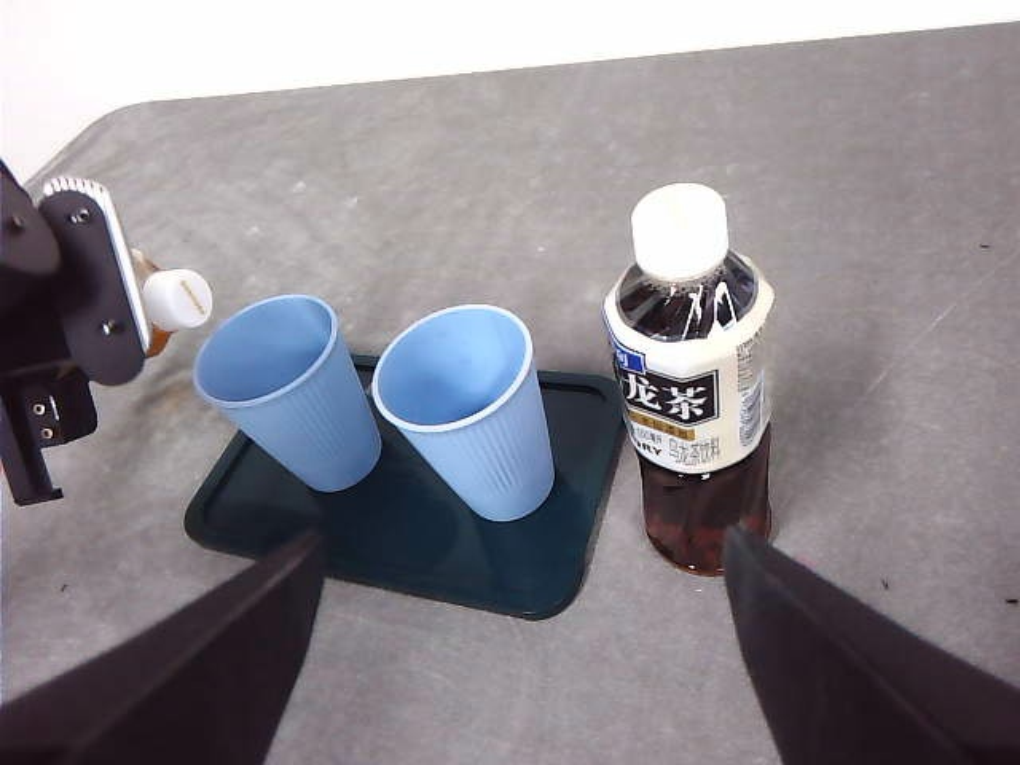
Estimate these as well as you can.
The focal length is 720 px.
more distant: the tray at [400, 544] or the dark bottle at [689, 384]: tray
gripper opening for the dark bottle at [689, 384] (m): 0.05
